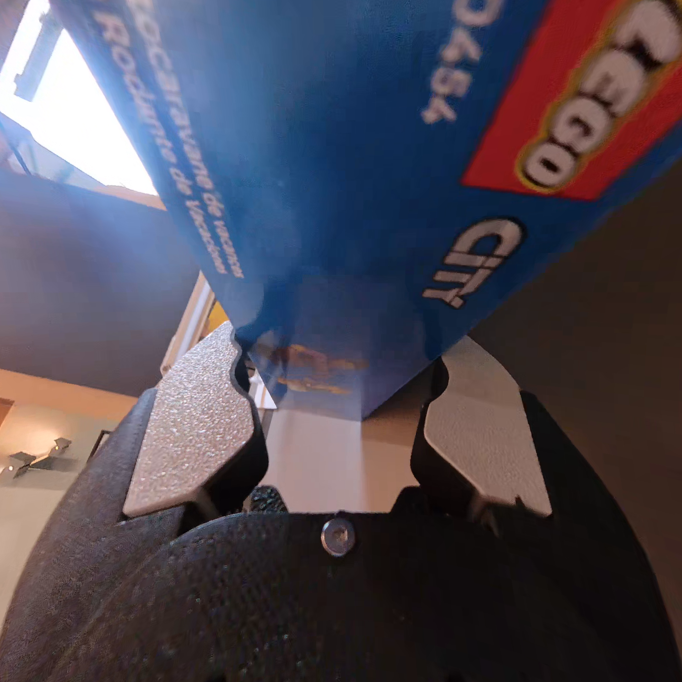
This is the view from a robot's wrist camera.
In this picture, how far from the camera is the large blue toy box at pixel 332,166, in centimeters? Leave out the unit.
4.5

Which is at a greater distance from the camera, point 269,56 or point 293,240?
point 293,240

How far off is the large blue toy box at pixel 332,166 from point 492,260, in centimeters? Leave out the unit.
3.5

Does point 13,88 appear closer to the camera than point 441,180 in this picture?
No

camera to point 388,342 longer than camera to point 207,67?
Yes

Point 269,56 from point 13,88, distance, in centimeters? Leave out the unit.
71.9

